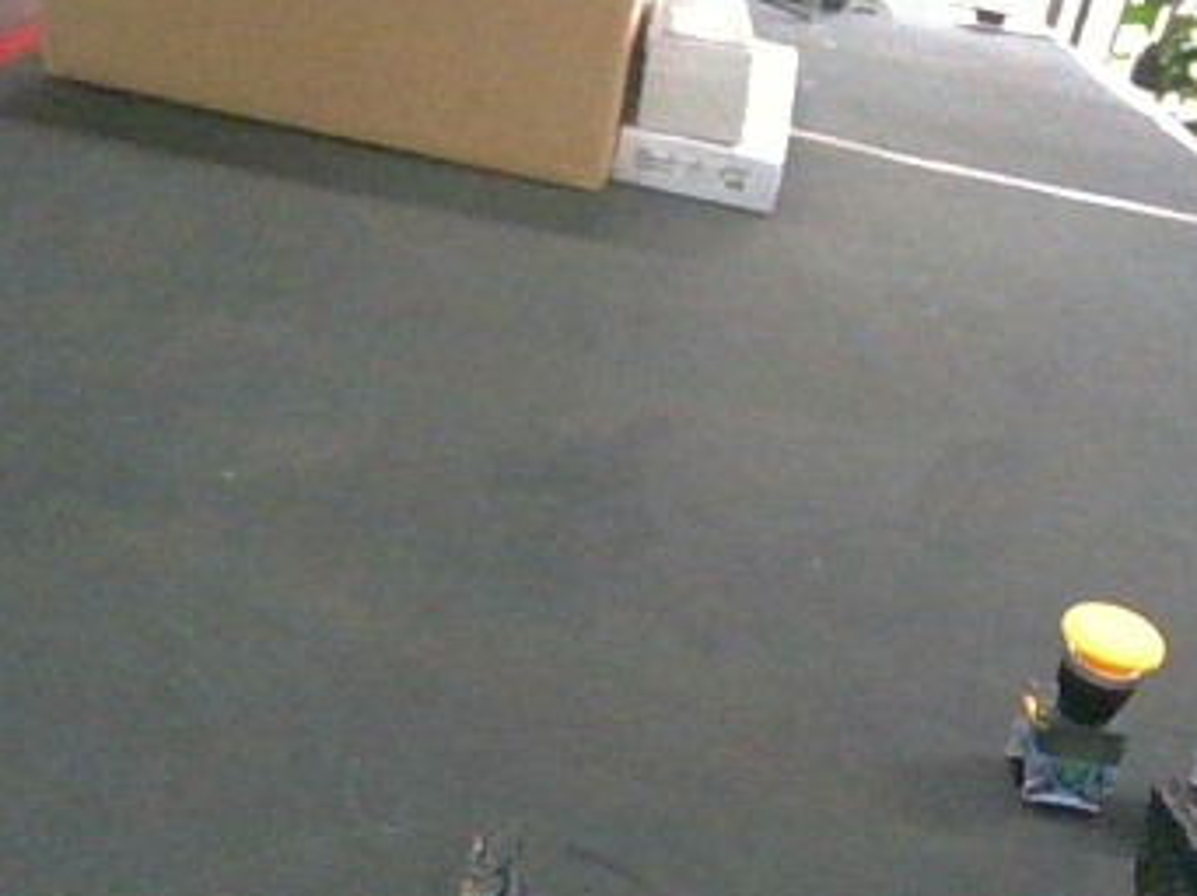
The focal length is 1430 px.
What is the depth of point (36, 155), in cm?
97.2
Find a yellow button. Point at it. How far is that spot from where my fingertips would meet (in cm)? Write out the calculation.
Where the fingertips would meet: at (823, 880), depth ≈ 10.0 cm
Yellow button: at (1107, 635), depth ≈ 52.6 cm
Ahead = object depth − fingertip depth = 52.6 − 10.0 = 42.6 cm
Right of the fingertips ≈ 14.2 cm
Down from the fingertips ≈ 0.5 cm
Straight-line distance = √(ahead² + right² + down²) = √(42.6² + 14.2² + 0.5²) = 44.9 cm
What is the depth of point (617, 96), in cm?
111.4
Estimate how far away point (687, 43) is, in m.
1.144
